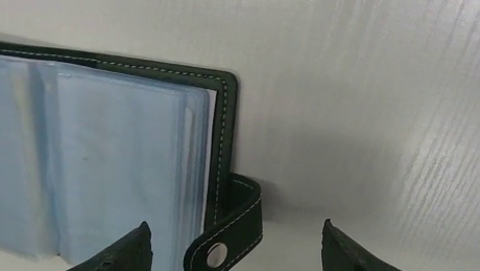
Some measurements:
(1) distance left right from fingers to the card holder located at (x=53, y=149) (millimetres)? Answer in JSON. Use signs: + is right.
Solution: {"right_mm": -80}
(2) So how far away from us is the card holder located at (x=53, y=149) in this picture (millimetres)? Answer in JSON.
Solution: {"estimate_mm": 176}
